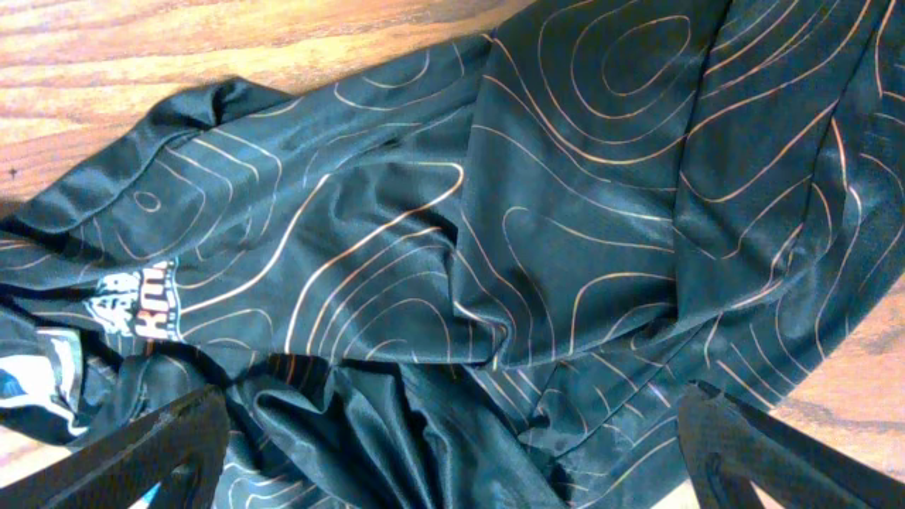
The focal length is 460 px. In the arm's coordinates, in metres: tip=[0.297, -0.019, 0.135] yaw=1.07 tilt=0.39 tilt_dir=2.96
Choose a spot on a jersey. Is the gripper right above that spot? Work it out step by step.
Jersey: pixel (566, 212)
Where the gripper would land: (483, 306)
Gap right in the picture ≈ 0.041 m
Gap up in the picture ≈ 0.046 m
Picture right, in the arm's axes = (cos(yaw), sin(yaw)) = (cos(1.07), sin(1.07)) = (0.480, 0.877)
Picture up, in the arm's axes = (-sin(yaw), cos(yaw)) = (-0.877, 0.480)
Move = gap right × picture right + gap up × picture up = 0.041 × (0.480, 0.877) + 0.046 × (-0.877, 0.480) = (-0.021, 0.058) m
Target = tip + move = (0.297, -0.019) + (-0.021, 0.058) = (0.276, 0.039) m
Length of the move = √((-0.021)² + 0.058²) = 0.062 m
Lined up (within 0.02 m)? 0.062 ≥ 0.02, so no
